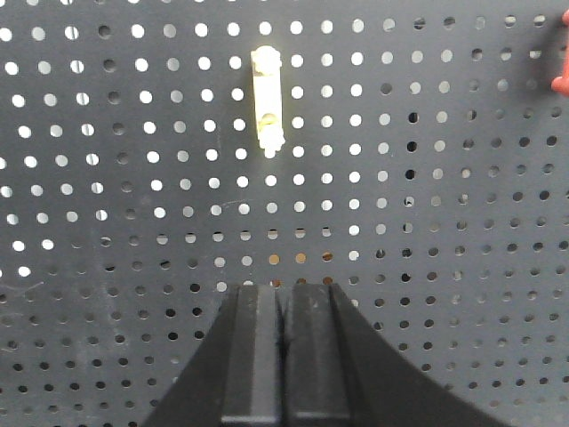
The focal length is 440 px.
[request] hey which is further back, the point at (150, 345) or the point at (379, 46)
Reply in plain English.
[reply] The point at (150, 345) is the more distant one.
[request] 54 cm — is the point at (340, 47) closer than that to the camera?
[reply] Yes.
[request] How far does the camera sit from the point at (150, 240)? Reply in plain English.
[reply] Looks like 25.4 cm.
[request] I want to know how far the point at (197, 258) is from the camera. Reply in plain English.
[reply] 25.8 cm, roughly.
